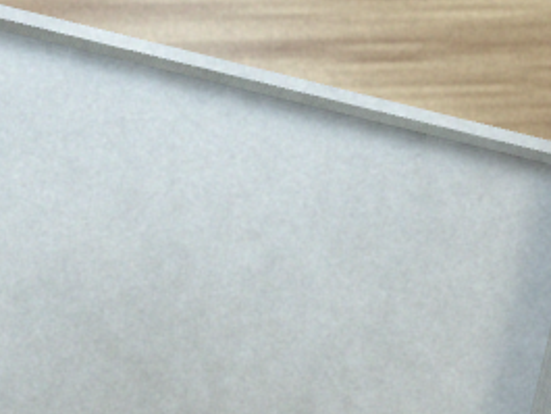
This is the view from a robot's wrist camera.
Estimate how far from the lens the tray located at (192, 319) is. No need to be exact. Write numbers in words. nine inches
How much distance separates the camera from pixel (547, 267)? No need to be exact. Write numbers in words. nine inches
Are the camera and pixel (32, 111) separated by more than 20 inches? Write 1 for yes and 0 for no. 0
